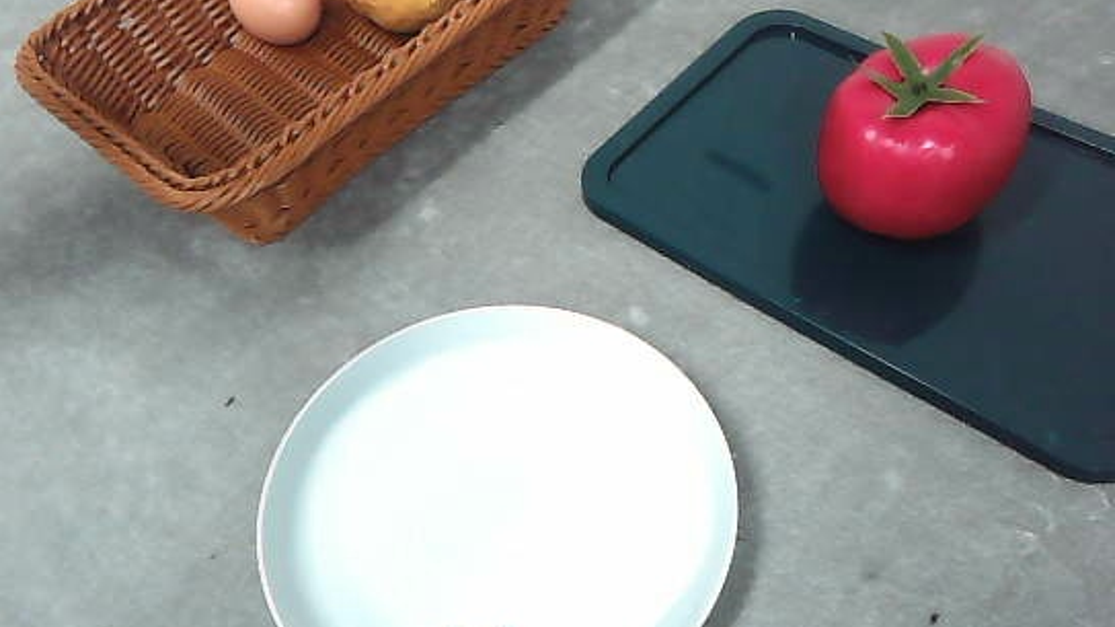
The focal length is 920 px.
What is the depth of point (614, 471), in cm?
36.9
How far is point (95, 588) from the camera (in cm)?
38.5
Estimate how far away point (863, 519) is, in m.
0.35
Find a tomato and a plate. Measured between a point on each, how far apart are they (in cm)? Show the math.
Tomato: pixel (925, 132), depth: about 35.3 cm
Plate: pixel (495, 502), depth: about 37.1 cm
Offset in the image plane: about 21.5 cm
Depth offset = 37.1 - 35.3 = 1.8 cm
Straight-line distance = sqrt(offset in the image plane^2 + depth offset^2) = sqrt(21.5^2 + 1.8^2) = 21.6 cm
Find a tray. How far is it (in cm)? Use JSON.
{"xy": [869, 241], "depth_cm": 40.6}
